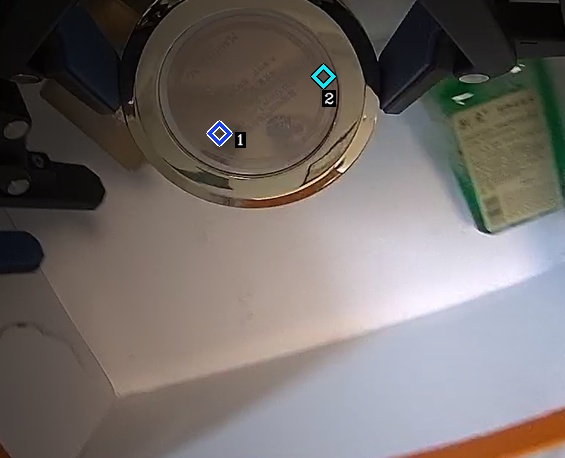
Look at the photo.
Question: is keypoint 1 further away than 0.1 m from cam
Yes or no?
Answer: yes

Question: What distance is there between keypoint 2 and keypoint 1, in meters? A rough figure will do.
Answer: 0.03

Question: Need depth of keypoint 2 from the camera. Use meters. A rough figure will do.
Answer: 0.14

